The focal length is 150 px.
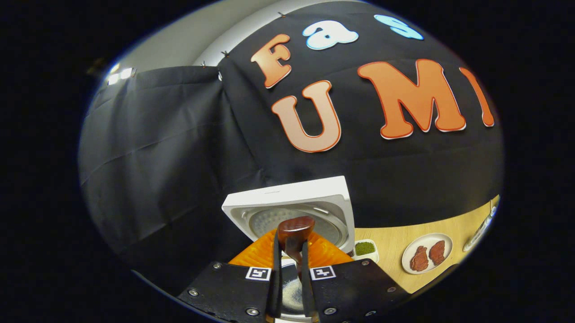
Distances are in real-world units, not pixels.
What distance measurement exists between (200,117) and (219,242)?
84.9 centimetres

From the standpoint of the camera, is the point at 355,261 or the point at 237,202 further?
the point at 237,202

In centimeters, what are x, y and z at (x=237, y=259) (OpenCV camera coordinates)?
(-3.7, 7.8, 7.7)

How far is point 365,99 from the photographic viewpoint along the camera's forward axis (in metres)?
0.385

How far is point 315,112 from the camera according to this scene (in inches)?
20.52

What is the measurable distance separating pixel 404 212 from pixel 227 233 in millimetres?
955

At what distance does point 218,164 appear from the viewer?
0.713 meters

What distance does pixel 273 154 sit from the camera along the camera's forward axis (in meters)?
0.762

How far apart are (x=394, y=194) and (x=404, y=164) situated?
0.144 m

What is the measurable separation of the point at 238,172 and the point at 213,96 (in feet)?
1.903

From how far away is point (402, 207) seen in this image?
432mm

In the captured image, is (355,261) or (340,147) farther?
(340,147)

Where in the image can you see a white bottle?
(481,229)

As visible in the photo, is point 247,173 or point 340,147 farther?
point 247,173

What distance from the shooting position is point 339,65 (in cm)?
36.9

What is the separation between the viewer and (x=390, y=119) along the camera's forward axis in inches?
14.13

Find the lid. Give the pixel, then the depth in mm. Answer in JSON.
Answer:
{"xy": [296, 211], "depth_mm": 193}

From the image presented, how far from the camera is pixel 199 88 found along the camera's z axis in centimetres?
64.7

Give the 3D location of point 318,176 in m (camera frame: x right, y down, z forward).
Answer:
(0.132, 0.064, 0.638)
